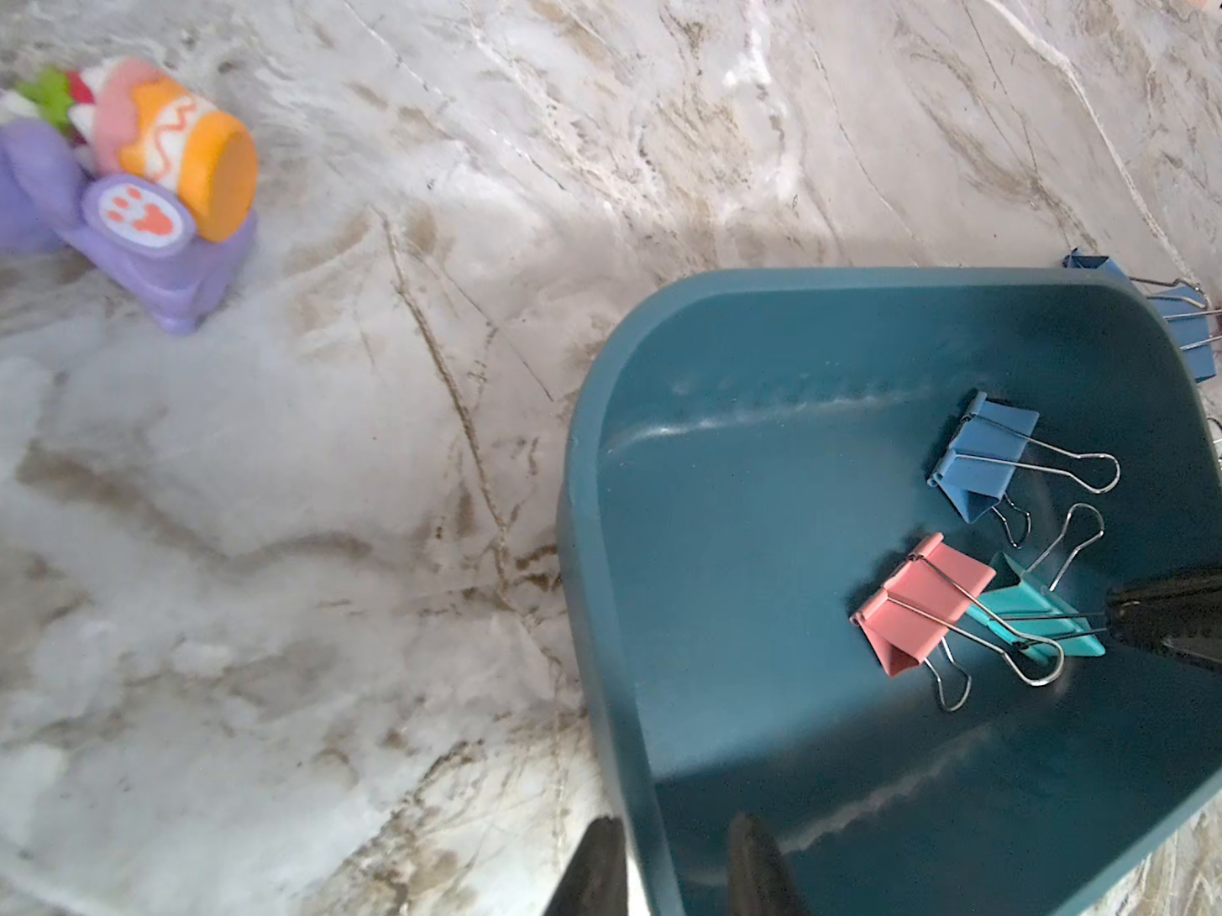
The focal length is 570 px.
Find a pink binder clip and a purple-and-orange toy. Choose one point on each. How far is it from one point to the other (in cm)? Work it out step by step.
Pink binder clip: at (916, 610), depth ≈ 20.3 cm
Purple-and-orange toy: at (177, 243), depth ≈ 11.1 cm
Gap across the image ≈ 20.0 cm
Depth gap = 20.3 - 11.1 = 9.2 cm
Total distance = √(gap across the image² + depth gap²) = √(20.0² + 9.2²) = 22.0 cm
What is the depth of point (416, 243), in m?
0.165
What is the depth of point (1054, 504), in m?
0.250
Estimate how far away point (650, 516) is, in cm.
17.8
